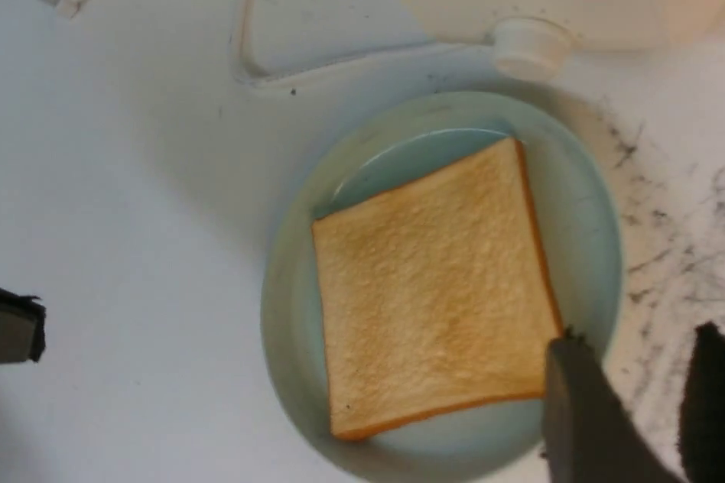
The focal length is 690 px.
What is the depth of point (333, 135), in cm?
40.6
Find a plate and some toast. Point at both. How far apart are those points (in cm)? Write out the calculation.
Plate: pixel (457, 445), depth ≈ 30.8 cm
Toast: pixel (443, 317), depth ≈ 31.0 cm
Gap in the image plane ≈ 5.7 cm
Depth gap = 31.0 - 30.8 = 0.2 cm
Straight-line distance = sqrt(gap in the image plane^2 + depth gap^2) = sqrt(5.7^2 + 0.2^2) = 5.7 cm
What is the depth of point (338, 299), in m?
0.345
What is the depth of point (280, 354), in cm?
36.3
